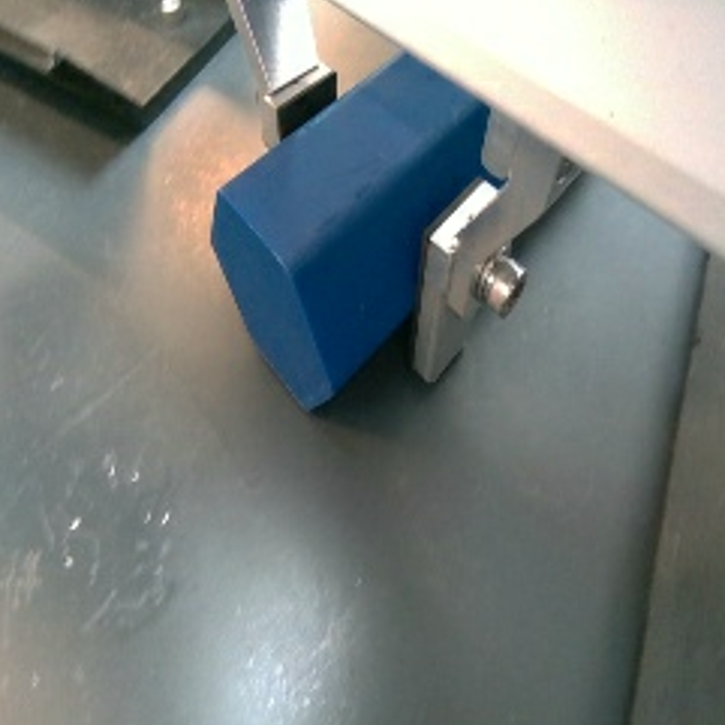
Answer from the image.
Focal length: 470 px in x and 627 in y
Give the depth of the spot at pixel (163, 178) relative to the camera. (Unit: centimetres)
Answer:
Depth: 17.7 centimetres.
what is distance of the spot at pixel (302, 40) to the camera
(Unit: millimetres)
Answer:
The depth is 130 millimetres.
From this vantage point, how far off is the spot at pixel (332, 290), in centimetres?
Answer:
It's 10.5 centimetres away.
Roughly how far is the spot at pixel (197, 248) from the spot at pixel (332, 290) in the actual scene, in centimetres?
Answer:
Just about 7.9 centimetres.
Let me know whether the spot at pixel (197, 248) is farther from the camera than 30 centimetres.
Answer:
no
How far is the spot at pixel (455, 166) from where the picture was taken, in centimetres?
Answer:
Estimated at 11.9 centimetres.
